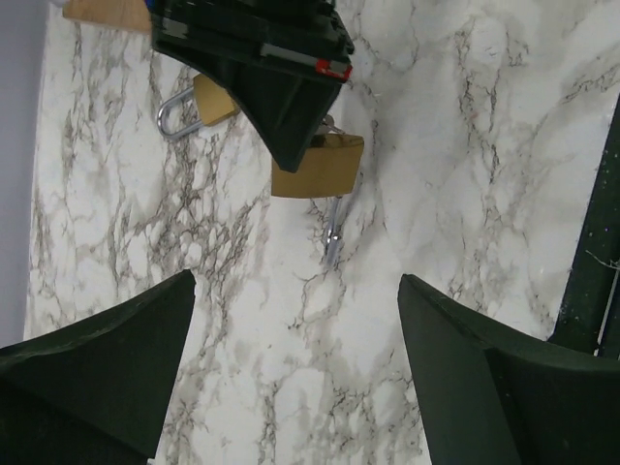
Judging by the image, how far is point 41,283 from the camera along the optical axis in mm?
592

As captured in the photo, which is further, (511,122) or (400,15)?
(400,15)

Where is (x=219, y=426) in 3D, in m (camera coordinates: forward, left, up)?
(0.436, 0.108, -0.219)

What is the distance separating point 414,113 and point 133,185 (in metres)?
0.358

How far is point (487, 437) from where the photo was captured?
0.254ft

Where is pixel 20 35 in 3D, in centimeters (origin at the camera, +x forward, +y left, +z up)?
(54.8, 42.5, 29.4)

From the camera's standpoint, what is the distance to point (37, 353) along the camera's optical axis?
0.073 m

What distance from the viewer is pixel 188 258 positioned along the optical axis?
44.7 cm

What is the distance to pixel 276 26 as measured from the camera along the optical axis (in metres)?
0.174

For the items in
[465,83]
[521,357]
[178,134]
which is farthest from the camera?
[178,134]

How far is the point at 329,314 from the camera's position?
0.366 meters

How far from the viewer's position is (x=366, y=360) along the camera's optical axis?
35.1 centimetres

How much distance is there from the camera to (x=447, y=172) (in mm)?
312

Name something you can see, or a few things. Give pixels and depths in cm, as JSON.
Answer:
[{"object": "brass padlock", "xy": [315, 173], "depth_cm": 28.6}]

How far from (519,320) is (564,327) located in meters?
0.030

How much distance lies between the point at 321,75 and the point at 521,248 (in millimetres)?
204

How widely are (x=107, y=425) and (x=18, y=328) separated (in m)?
0.704

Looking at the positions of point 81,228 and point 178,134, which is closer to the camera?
point 178,134
